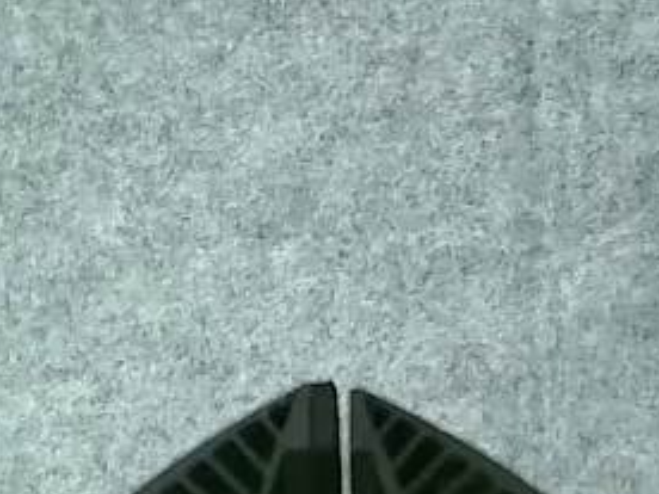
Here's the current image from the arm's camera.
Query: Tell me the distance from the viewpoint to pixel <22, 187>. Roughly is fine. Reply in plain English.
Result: The depth of pixel <22, 187> is 25 centimeters.
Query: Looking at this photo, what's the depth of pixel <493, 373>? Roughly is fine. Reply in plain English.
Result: The distance from the camera to pixel <493, 373> is 22 centimeters.
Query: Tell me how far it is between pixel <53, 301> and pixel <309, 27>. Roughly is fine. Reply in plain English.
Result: The estimated distance from pixel <309, 27> to pixel <53, 301> is 8 centimeters.
